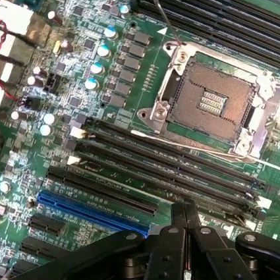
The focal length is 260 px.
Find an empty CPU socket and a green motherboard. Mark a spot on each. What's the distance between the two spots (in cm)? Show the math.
Empty CPU socket: pixel (213, 99), depth ≈ 20.4 cm
Green motherboard: pixel (86, 76), depth ≈ 20.2 cm
Offset across the image ≈ 10.2 cm
Depth offset = 20.4 - 20.2 = 0.2 cm
Distance = √(offset across the image² + depth offset²) = √(10.2² + 0.2²) = 10.2 cm
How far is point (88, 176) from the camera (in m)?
0.207
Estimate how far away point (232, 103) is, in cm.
20.3
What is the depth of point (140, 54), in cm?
19.5
